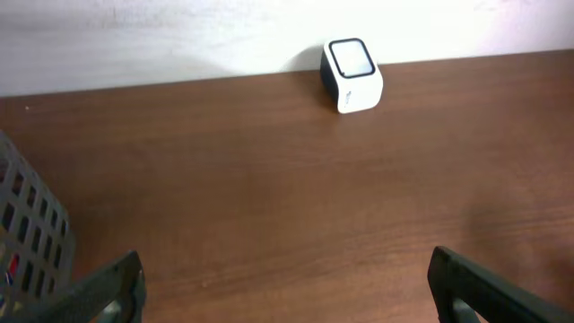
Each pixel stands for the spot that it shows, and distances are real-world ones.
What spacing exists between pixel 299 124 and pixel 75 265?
391mm

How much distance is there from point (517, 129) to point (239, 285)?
0.58 meters

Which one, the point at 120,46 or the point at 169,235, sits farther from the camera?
the point at 120,46

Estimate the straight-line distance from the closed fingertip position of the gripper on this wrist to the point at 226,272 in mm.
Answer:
306

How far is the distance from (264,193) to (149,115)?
27.1cm

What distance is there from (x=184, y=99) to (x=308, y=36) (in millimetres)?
272

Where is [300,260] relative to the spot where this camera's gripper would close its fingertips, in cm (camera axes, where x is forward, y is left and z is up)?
(28.9, -1.8, -9.6)

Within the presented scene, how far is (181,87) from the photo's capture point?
583 millimetres

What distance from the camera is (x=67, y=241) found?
1.139 feet

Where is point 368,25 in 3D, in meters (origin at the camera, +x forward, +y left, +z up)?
(0.579, -0.160, 0.273)

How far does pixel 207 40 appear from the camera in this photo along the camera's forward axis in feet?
1.78

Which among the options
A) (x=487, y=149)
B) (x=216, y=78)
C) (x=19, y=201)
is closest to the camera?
(x=19, y=201)

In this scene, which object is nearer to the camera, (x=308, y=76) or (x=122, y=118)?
(x=122, y=118)

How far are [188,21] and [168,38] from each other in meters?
0.05

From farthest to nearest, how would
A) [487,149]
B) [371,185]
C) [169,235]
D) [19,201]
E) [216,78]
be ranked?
[216,78]
[487,149]
[371,185]
[169,235]
[19,201]

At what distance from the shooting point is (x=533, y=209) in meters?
0.45

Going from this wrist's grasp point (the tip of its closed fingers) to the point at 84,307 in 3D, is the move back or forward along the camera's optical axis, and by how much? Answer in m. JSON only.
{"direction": "back", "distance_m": 0.027}

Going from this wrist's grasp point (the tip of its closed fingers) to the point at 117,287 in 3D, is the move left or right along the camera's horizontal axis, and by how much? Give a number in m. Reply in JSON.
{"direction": "left", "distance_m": 0.046}

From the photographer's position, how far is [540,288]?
14.72 inches

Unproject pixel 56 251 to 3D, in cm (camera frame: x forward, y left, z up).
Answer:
(31.6, 25.5, -9.8)

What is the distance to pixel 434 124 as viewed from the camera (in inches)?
21.67

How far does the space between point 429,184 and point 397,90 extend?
9.19 inches

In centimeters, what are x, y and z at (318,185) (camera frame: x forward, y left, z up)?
(45.8, -4.8, -3.6)

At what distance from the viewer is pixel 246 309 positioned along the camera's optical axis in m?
0.35

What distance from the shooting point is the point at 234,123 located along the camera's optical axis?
53.0 centimetres

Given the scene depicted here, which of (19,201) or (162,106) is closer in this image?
(19,201)

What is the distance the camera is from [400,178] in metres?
0.47
